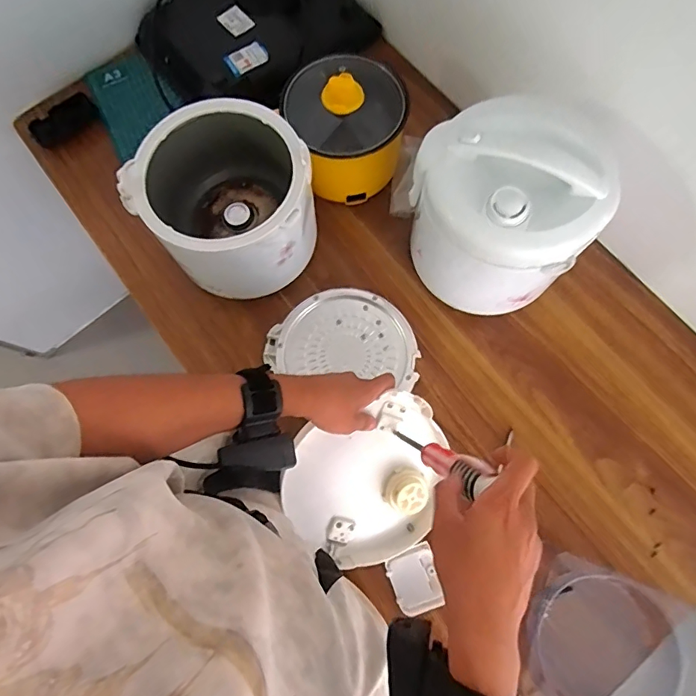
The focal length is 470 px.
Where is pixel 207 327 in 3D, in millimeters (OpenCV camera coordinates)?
(-203, -30, 682)

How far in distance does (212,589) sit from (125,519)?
0.072 metres

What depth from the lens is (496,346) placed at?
66.5 cm

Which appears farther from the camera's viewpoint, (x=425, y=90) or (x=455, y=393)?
(x=425, y=90)

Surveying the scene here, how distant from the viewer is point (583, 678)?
1.800ft

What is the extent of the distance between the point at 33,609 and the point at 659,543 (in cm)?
66.7

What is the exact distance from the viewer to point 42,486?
290 mm

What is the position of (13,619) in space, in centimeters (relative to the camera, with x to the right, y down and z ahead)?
(-13.5, 10.9, 19.1)

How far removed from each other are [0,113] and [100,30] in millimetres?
269

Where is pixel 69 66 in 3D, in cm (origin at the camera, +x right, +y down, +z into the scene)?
(-53.4, -53.9, 90.6)

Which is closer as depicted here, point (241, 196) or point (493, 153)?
point (493, 153)

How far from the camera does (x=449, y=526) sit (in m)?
0.358

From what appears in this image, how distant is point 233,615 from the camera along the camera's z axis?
0.276 metres

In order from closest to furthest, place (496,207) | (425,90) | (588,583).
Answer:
(496,207) → (588,583) → (425,90)

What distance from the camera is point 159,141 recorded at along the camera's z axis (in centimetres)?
57.8

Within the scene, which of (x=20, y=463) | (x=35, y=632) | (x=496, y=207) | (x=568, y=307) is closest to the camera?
(x=35, y=632)

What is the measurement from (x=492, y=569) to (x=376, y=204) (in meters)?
0.547

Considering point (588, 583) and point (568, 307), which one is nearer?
point (588, 583)

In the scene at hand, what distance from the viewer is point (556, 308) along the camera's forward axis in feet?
2.253

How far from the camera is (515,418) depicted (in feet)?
2.108

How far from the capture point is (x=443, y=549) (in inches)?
13.80

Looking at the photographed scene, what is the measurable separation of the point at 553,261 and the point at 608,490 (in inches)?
12.55

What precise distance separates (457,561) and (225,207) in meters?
0.524
